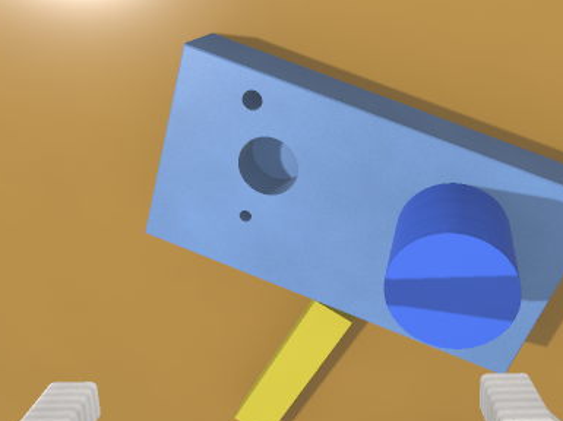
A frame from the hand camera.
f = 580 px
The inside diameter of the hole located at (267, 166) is 0.020 meters.
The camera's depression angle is 59°.
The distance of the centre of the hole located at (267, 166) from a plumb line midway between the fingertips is 0.032 meters.
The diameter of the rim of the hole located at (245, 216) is 0.004 meters.
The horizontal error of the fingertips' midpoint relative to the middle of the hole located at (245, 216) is 0.037 meters.
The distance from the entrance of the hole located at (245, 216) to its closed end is 0.006 meters.
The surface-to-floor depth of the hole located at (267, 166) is 0.014 meters.
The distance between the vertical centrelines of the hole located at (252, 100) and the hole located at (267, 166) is 0.021 meters.
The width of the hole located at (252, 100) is 0.006 meters.
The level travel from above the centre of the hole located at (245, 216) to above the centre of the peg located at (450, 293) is 0.067 meters.
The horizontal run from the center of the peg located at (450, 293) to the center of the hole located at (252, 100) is 0.074 meters.
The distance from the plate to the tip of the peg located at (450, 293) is 0.032 meters.
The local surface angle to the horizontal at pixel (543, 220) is 0°.
